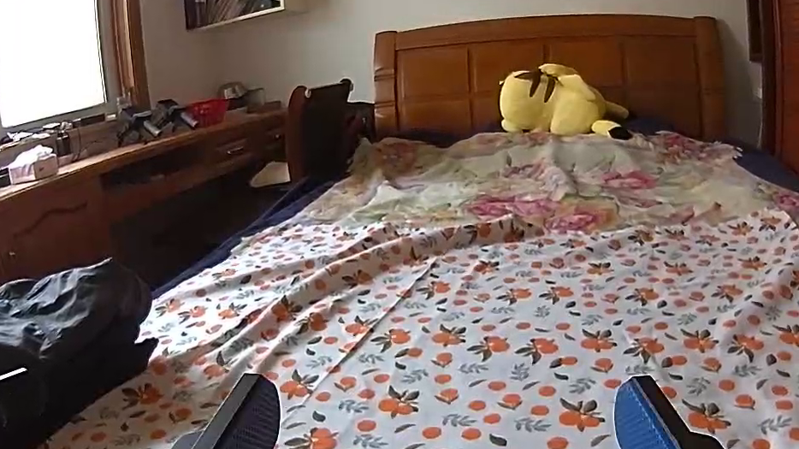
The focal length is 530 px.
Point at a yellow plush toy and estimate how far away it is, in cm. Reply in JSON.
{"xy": [547, 98], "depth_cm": 181.8}
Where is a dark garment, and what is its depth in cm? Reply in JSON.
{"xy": [91, 330], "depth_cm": 46.5}
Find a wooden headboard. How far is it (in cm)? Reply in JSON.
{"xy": [439, 79], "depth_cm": 209.0}
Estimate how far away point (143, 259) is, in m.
1.48
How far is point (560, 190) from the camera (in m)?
1.35
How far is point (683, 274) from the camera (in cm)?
78.2
